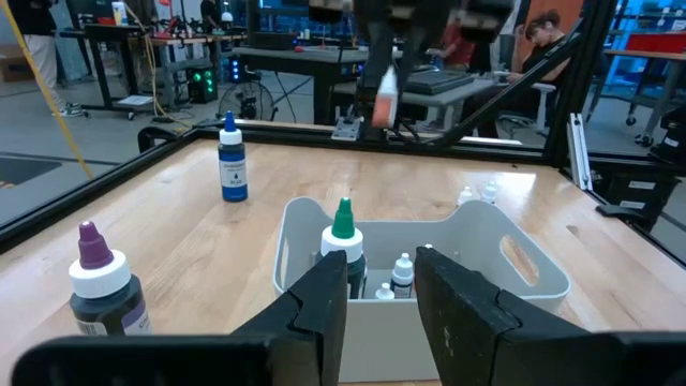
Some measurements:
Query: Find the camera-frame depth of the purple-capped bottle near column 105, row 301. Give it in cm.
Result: I'd estimate 18.4 cm.
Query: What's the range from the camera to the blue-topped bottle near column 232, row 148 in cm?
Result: Roughly 43.2 cm.
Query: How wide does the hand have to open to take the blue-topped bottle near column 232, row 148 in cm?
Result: Around 3.2 cm, I'd say.
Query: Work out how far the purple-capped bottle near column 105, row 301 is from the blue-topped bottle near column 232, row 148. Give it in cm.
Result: It comes to 27.4 cm.
